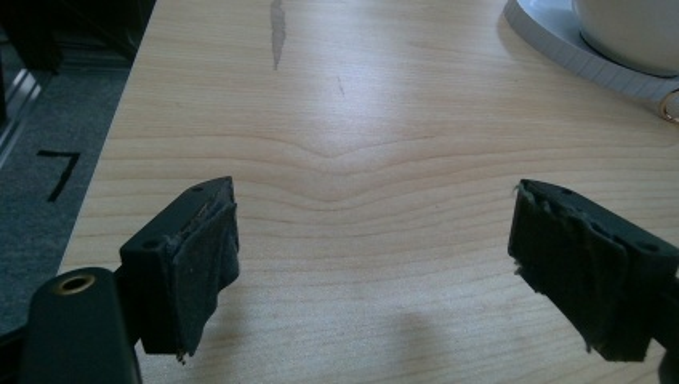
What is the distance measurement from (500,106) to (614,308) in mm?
163

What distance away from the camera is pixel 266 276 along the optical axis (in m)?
0.114

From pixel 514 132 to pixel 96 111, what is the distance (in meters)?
1.336

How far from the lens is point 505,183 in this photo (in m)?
0.162

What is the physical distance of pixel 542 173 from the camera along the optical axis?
0.562 feet

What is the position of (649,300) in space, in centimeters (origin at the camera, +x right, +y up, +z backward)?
(5.6, -2.0, -6.2)

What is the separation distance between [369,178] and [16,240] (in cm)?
106.6

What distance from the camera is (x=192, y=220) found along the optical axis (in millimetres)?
72

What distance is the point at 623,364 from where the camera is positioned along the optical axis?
103mm

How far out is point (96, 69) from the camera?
1275 millimetres

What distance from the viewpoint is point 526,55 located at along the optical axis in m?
0.256

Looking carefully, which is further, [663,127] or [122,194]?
[663,127]

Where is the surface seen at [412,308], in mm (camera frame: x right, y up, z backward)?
(25, -39, -115)

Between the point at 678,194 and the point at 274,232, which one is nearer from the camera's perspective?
the point at 274,232

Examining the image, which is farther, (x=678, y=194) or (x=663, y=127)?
(x=663, y=127)

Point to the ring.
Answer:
(671, 106)

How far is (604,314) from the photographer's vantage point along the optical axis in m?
0.067

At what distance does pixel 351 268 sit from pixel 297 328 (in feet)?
0.091
